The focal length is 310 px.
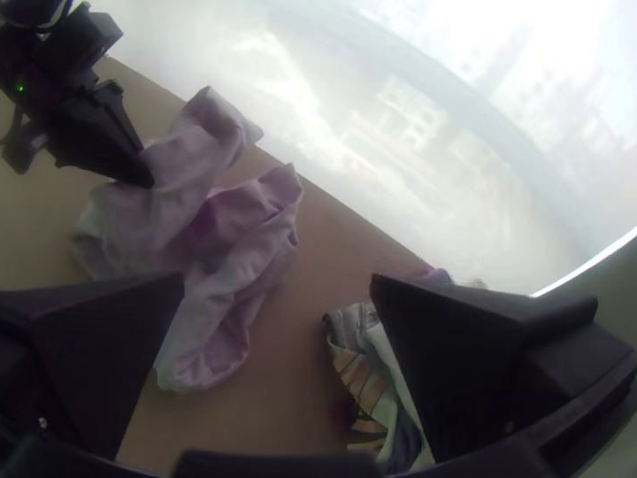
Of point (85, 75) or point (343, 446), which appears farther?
point (343, 446)

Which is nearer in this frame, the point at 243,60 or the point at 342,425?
the point at 342,425

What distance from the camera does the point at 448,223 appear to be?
2.237ft

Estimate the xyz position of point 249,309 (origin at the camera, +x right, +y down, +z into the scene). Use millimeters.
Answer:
(-82, 86, 355)

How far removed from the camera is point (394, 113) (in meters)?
0.575

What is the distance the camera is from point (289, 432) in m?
0.315

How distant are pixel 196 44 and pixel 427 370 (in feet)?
2.694

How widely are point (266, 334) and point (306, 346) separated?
0.176 ft

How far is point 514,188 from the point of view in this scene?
0.539m

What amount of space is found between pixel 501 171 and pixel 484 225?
147 millimetres

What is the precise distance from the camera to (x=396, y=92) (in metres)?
0.544

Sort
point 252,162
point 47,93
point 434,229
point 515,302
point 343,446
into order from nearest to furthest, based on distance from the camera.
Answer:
point 515,302
point 47,93
point 343,446
point 252,162
point 434,229

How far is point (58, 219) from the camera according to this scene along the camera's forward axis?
0.308 metres

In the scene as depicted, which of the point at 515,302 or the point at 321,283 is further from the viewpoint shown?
the point at 321,283

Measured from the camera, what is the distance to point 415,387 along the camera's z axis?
0.081m

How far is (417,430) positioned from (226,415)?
21.2cm

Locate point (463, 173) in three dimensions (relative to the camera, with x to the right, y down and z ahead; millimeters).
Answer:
(312, -130, 586)

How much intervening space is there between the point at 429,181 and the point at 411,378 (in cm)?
61.9

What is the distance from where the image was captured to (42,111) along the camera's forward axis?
139 mm

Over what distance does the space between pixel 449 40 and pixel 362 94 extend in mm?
222

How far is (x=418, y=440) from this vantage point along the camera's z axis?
0.859 feet

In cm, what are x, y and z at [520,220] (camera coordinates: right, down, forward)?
(45.9, -2.5, 57.5)

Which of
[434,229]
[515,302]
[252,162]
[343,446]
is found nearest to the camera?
[515,302]
